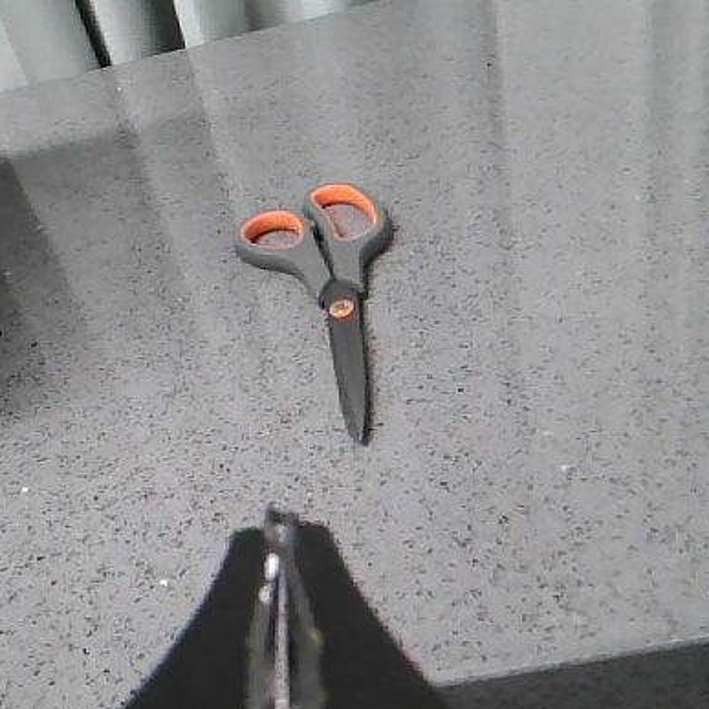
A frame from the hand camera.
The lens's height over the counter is 23.2 cm.
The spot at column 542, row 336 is 0.0 cm above the counter.
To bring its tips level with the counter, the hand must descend 13.8 cm.
